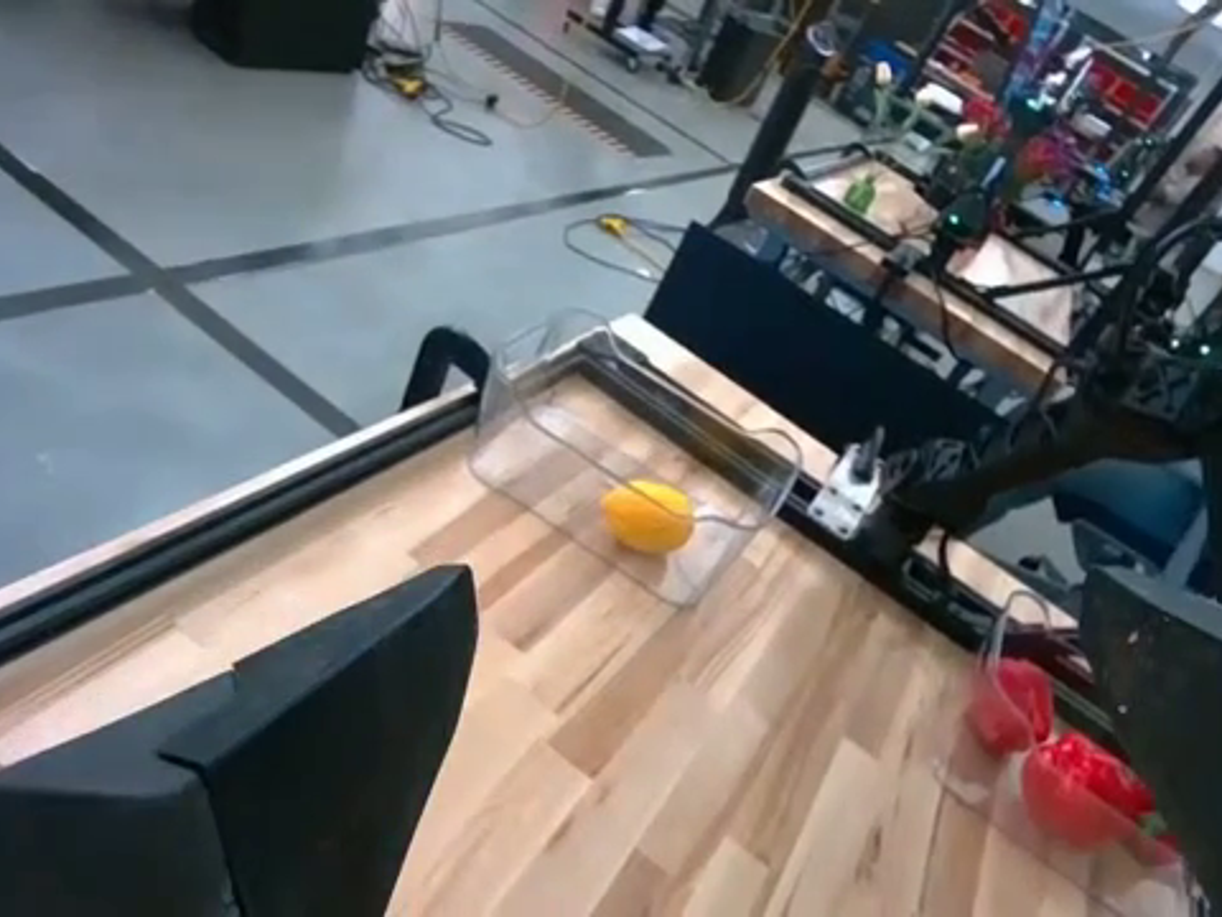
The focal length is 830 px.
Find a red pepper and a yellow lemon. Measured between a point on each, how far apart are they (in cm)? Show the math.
Red pepper: pixel (1009, 699), depth ≈ 69.3 cm
Yellow lemon: pixel (647, 508), depth ≈ 68.5 cm
Offset in the image plane ≈ 34.4 cm
Depth offset = 69.3 − 68.5 = 0.8 cm
Straight-line distance = √(offset in the image plane² + depth offset²) = √(34.4² + 0.8²) = 34.4 cm
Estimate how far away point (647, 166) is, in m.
4.31
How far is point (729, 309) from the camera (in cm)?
189.6
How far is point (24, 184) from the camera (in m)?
2.08
